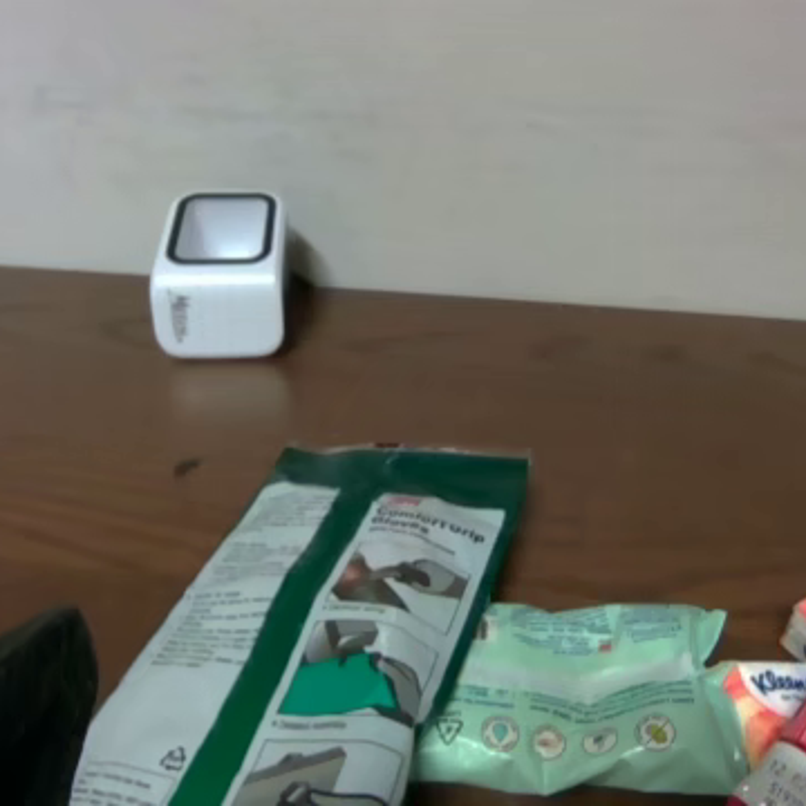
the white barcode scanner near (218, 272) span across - 0.088 m
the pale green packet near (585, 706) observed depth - 0.259 m
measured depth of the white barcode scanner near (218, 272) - 0.489 m
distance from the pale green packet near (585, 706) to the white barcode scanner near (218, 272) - 0.365 m
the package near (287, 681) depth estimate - 0.255 m
